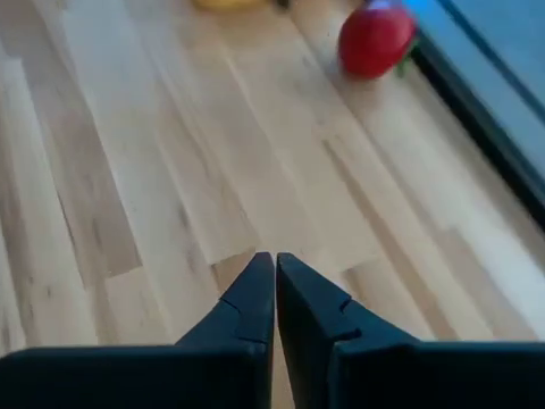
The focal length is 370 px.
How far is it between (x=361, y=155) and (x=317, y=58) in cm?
11.6

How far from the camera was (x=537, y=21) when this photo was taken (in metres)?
1.620

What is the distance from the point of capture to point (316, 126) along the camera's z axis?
1.123 feet

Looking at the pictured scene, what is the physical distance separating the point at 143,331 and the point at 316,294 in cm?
20.9

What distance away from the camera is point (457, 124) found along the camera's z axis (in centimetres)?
36.9

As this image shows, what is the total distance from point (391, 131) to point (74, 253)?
292mm

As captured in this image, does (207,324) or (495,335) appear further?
(495,335)

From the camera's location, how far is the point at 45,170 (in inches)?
11.09

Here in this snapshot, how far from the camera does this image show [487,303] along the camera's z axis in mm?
299

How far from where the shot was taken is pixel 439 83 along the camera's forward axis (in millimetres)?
376

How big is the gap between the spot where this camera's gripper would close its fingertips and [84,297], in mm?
201

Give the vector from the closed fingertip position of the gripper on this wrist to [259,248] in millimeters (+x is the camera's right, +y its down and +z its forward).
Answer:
(-13, 15, 177)

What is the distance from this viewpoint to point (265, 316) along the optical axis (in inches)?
2.63

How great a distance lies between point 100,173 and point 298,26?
0.833ft

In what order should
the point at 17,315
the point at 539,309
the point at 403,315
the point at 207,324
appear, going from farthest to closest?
the point at 539,309
the point at 403,315
the point at 17,315
the point at 207,324

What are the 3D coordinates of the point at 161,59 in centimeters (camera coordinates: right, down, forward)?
(-10.6, -13.9, 34.5)

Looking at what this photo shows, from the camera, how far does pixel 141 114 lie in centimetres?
31.7

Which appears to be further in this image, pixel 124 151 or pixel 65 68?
pixel 65 68

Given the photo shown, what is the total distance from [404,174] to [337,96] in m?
0.098

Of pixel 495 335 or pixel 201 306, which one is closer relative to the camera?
pixel 201 306

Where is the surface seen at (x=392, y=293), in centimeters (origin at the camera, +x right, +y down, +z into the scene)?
(9.1, 6.8, 29.0)

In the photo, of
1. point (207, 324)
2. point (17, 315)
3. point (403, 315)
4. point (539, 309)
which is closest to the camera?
point (207, 324)

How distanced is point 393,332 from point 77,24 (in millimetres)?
405

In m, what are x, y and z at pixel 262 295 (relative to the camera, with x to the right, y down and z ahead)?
(-0.002, 0.019, 0.076)

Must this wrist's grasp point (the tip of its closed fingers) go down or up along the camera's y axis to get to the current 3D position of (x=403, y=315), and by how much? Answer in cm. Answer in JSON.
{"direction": "down", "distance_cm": 6.5}

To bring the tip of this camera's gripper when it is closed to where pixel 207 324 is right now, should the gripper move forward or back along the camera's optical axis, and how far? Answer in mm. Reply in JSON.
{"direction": "back", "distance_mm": 46}

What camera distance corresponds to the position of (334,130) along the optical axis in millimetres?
344
